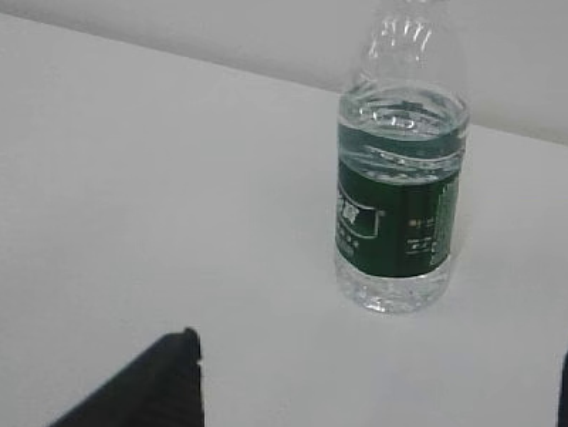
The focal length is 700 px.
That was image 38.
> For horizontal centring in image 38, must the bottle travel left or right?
Left.
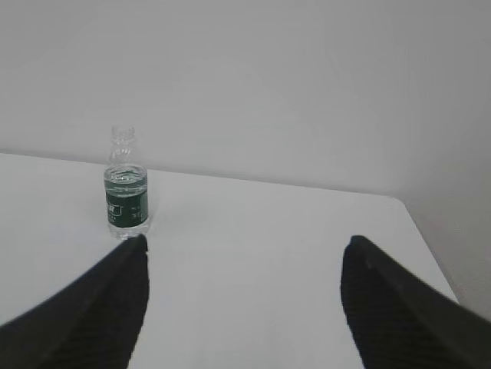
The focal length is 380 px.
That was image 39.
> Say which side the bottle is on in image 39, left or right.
Left.
